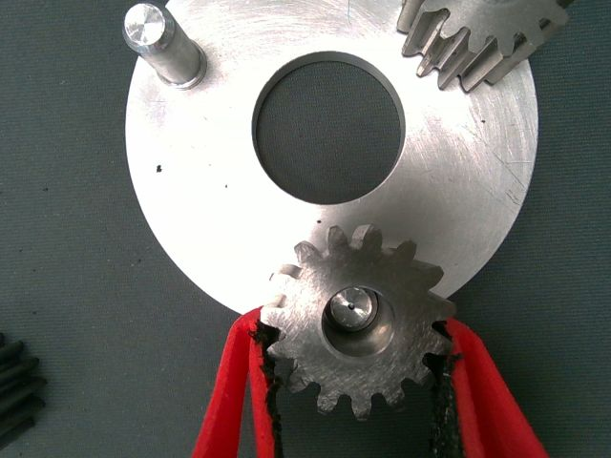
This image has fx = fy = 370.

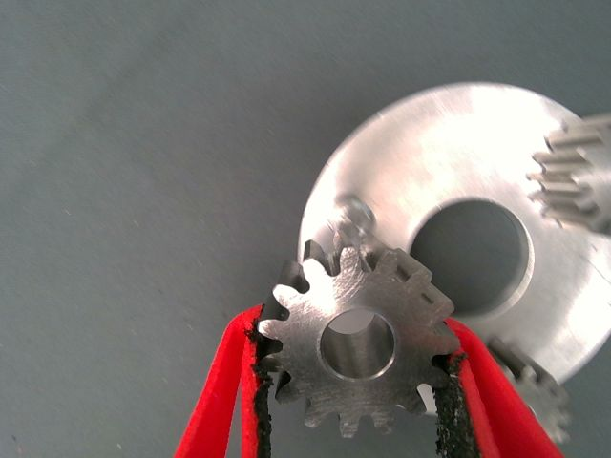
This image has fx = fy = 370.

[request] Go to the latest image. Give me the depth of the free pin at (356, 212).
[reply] 13.9 cm
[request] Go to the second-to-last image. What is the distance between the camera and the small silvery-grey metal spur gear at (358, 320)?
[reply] 9.0 cm
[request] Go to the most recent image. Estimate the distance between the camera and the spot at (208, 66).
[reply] 13.8 cm
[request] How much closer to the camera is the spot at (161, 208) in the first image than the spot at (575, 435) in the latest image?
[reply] 4.0 cm
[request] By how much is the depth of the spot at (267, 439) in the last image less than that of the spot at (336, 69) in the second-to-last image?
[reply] 5.9 cm
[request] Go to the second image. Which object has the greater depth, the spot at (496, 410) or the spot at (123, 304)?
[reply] the spot at (123, 304)
